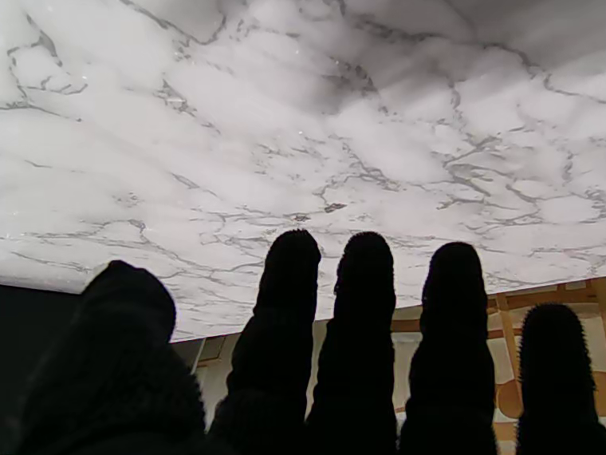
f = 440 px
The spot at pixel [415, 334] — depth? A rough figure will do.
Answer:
662 millimeters, roughly.
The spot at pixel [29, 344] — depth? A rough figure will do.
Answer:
414 millimeters, roughly.
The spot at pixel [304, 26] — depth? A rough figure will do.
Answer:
132 millimeters, roughly.
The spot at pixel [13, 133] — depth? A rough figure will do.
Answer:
188 millimeters, roughly.
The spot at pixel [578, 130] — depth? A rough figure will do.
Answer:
175 millimeters, roughly.
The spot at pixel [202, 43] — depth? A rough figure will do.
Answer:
140 millimeters, roughly.
